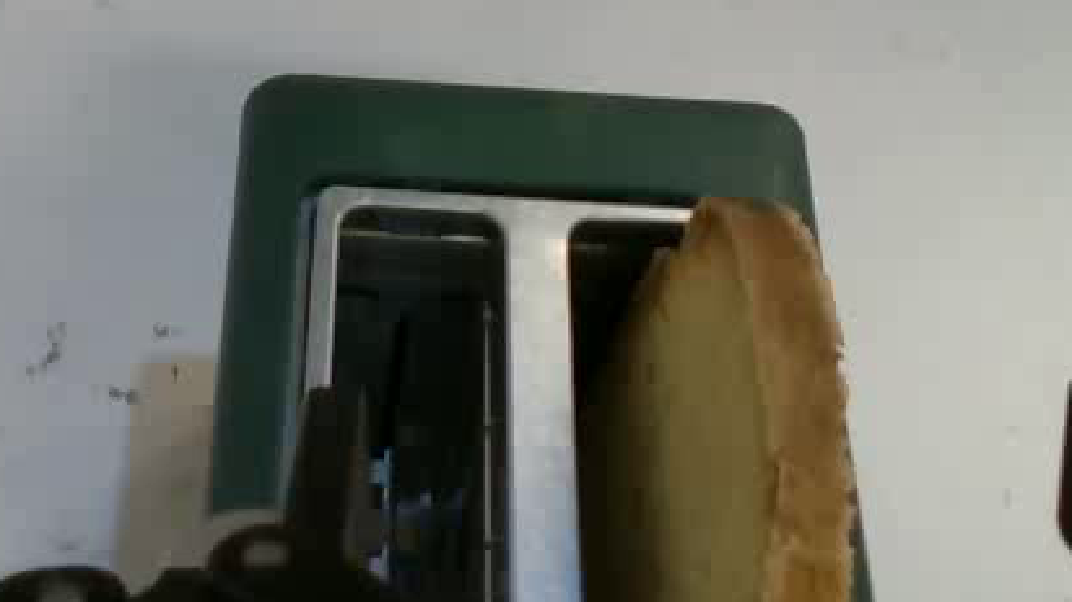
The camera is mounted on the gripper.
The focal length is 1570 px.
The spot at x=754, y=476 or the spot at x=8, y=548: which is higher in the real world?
spot at x=754, y=476
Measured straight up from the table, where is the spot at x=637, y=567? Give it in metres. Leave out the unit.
0.137
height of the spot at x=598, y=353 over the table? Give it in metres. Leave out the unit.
0.117
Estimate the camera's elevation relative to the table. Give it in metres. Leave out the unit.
0.432
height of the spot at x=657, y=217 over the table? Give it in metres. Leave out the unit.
0.161
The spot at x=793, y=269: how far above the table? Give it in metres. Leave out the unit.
0.212
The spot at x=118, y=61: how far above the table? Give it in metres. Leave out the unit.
0.000
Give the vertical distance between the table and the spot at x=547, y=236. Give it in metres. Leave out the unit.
0.159
